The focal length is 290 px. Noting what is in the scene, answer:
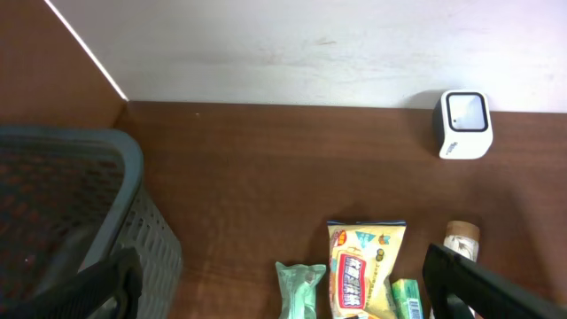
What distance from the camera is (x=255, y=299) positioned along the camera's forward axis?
1.570 ft

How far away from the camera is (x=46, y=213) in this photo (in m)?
0.511

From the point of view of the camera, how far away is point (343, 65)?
0.610 metres

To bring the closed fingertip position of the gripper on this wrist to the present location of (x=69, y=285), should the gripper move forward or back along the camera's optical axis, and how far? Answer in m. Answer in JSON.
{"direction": "back", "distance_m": 0.028}

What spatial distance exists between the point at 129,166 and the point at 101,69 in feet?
1.711

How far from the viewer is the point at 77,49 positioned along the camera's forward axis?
2.030 feet

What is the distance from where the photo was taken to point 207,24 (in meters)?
0.565

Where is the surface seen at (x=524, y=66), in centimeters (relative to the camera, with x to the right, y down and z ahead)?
(47.4, -18.6, 56.2)

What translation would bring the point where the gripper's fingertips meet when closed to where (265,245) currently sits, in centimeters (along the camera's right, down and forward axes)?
(-3.5, 12.2, 43.4)

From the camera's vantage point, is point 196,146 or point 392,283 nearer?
point 392,283

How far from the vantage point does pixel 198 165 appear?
0.640 m

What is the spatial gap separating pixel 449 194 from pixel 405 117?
0.675ft

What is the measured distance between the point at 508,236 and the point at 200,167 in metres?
0.610

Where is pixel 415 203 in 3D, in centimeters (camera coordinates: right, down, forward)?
(25.1, 8.3, 55.3)

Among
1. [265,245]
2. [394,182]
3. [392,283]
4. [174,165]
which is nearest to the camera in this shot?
[392,283]

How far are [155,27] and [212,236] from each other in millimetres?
435

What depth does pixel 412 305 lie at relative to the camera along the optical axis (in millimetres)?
409

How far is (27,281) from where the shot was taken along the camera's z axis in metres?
0.486

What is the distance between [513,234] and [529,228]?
0.034 metres

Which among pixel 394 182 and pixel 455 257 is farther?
pixel 394 182

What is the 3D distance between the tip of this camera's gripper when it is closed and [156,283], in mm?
391

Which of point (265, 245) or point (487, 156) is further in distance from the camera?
point (487, 156)

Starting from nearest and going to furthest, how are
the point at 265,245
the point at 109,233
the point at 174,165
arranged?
the point at 109,233
the point at 265,245
the point at 174,165

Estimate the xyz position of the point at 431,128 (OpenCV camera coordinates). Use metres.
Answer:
(0.331, -0.073, 0.650)

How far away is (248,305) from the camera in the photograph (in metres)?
0.474

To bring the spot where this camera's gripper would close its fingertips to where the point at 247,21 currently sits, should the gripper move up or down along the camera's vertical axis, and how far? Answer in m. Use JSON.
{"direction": "up", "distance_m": 0.300}

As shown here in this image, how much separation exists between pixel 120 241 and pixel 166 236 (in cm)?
15.3
